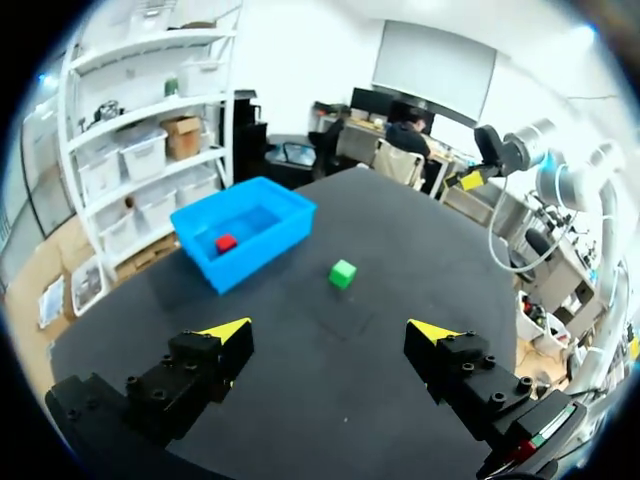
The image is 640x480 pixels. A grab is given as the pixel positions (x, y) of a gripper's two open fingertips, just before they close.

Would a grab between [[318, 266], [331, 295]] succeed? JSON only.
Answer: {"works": false, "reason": "slips"}

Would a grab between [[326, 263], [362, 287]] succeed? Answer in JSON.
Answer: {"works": true}

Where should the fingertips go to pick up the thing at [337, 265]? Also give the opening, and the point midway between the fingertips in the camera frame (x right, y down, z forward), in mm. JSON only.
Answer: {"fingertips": [[329, 269], [354, 286]], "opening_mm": 53, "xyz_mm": [21, 55, 351]}

